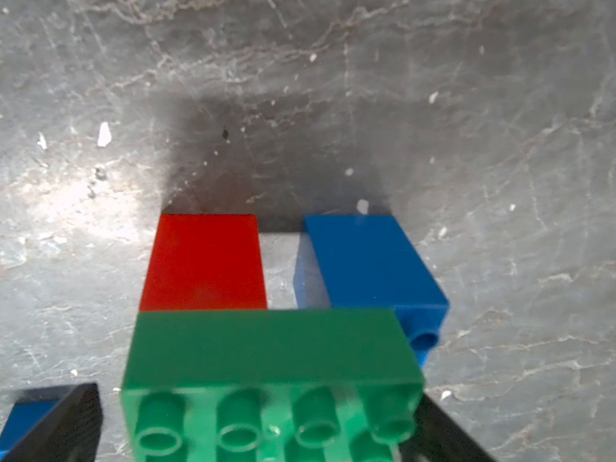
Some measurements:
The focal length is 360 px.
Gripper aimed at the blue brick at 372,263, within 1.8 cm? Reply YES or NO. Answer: NO
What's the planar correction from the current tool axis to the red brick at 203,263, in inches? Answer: Left by 0.6 in, up by 1.0 in
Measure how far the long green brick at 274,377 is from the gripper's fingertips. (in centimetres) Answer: Around 2.7 cm
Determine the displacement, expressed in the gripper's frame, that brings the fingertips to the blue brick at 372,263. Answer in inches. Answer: Right by 1.3 in, up by 0.9 in, forward by 1.0 in
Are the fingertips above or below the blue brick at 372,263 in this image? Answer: Below
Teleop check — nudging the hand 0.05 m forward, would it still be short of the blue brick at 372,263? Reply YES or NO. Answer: NO
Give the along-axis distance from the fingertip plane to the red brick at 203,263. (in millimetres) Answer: Around 22 mm
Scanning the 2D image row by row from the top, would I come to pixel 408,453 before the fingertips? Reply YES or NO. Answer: NO
